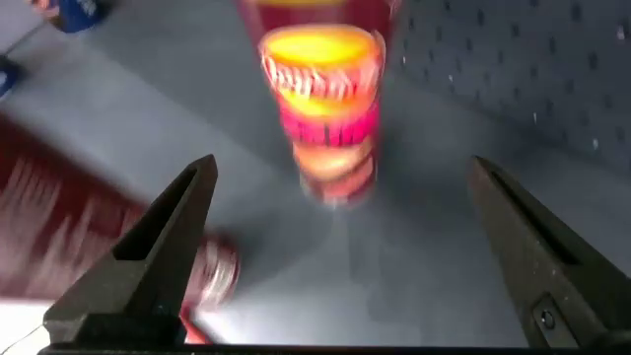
Q: Straight-line distance, pixel <254, 319> to pixel <19, 79>? I need it in cm. A rough figure will do. Don't use digits.
A: Forty centimetres
Q: So how far is pixel <517, 18> from pixel <430, 217>? I need it in cm. A rough figure will do. Don't use digits.
A: Fifteen centimetres
Q: Could you estimate how far pixel <582, 87> is from the camera? I need it in cm. A rough figure will do. Don't use digits.
A: Twenty-three centimetres
Q: Is pixel <430, 217> in excess of 11 centimetres from the lens?
A: Yep
Q: Work out which of pixel <509, 312> and pixel <268, 177> is closer to the camera.
A: Pixel <509, 312>
Q: Camera-to-pixel <19, 79> range? I need it in cm. A rough figure will do. Don't use digits.
A: Thirty-eight centimetres
Q: Need depth of pixel <517, 18> from the camera. I need it in cm. A rough figure will do. Don't use digits.
A: Twenty-two centimetres
Q: What's the depth to pixel <254, 319>? I need it in cm. A rough figure will do. Don't use digits.
A: Twenty-four centimetres
